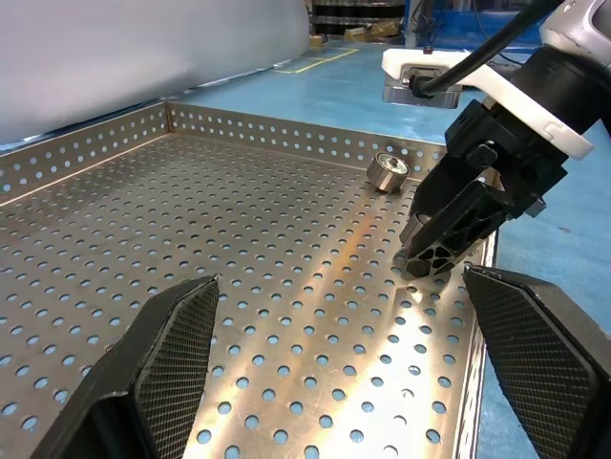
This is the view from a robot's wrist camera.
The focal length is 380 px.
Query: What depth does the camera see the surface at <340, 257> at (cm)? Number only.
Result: 27.5
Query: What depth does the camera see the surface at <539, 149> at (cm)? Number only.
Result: 18.5
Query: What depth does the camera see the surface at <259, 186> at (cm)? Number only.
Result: 36.7
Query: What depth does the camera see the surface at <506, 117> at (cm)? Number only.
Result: 18.7
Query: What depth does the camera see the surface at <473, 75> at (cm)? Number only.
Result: 18.0
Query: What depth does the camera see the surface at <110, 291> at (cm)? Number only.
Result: 24.6
